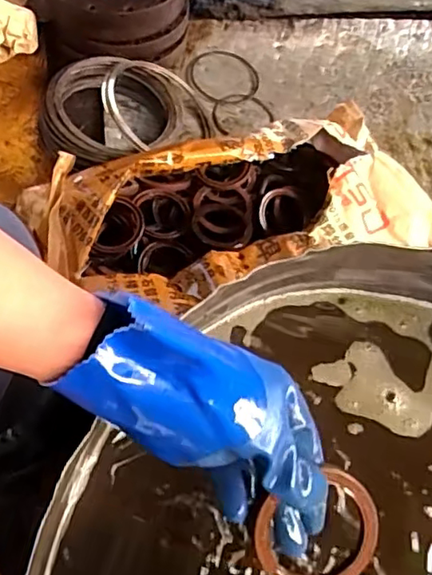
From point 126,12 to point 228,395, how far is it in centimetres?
67.9

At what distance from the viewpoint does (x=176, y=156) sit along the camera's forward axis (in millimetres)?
730

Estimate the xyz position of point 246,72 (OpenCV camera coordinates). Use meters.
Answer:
(0.053, -0.380, 1.001)

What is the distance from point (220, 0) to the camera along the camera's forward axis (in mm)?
1022

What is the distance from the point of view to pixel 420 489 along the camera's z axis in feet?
1.660

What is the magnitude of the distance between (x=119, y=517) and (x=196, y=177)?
469mm

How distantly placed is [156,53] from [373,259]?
1.895 feet

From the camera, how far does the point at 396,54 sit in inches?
40.74

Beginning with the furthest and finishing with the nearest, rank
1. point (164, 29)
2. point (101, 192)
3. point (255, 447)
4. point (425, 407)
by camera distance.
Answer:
1. point (164, 29)
2. point (101, 192)
3. point (425, 407)
4. point (255, 447)

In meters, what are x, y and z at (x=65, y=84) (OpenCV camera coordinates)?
(-0.243, -0.329, 0.903)

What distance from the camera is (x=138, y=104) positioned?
0.914m

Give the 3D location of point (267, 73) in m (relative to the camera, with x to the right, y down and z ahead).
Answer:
(0.091, -0.378, 1.007)

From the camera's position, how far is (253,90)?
989 millimetres

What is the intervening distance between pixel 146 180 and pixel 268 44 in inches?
15.93

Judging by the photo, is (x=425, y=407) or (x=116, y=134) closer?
(x=425, y=407)

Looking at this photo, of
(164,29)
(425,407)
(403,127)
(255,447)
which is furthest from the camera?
(403,127)

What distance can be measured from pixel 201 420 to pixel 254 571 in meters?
0.163

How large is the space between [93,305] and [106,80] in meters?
0.647

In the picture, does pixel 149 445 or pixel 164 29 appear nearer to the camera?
pixel 149 445

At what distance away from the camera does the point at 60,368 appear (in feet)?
1.150

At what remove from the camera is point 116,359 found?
1.120 feet

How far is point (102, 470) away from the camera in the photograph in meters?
0.474
